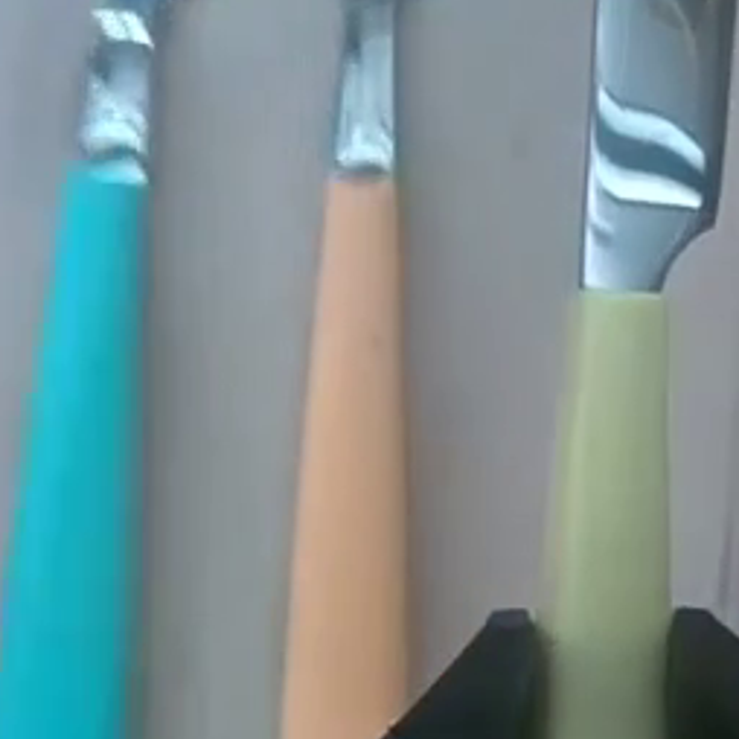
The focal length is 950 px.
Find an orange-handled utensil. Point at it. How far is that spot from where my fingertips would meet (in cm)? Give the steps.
Where the fingertips would meet: at (595, 660), depth: about 10.9 cm
Orange-handled utensil: at (338, 466), depth: about 13.6 cm
Forward = object depth - fingertip depth = 13.6 - 10.9 = 2.7 cm
Right of the fingertips: about -3.4 cm
Down from the fingertips: about -2.3 cm
Total distance = sqrt(forward^2 + right^2 + down^2) = sqrt(2.7^2 + (-3.4)^2 + (-2.3)^2) = 4.9 cm
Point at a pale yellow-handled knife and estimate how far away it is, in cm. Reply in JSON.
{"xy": [621, 327], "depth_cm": 10.8}
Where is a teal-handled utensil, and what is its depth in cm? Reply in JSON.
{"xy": [59, 466], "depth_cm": 13.0}
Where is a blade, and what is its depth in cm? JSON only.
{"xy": [641, 120], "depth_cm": 11.1}
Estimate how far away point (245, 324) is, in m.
0.136
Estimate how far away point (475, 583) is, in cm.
14.4
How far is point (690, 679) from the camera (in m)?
0.086
